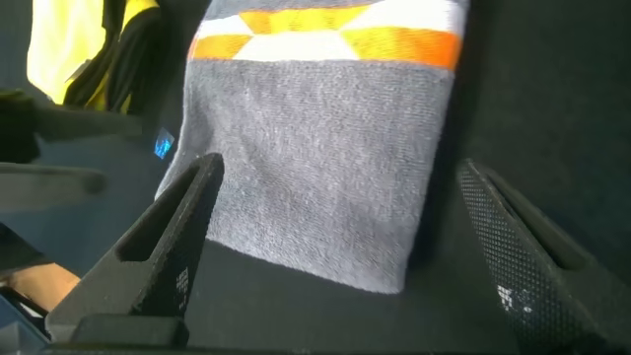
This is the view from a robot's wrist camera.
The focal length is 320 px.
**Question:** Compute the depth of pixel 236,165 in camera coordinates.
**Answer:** 225 mm.

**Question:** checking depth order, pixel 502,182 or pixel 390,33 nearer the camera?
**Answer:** Going with pixel 502,182.

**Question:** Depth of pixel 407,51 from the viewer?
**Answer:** 164 mm, roughly.

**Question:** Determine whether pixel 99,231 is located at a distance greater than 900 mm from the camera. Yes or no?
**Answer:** no

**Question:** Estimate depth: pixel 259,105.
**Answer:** About 210 mm from the camera.

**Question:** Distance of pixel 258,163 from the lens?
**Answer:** It's roughly 216 mm from the lens.

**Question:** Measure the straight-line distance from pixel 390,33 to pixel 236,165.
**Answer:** Straight line: 130 mm.

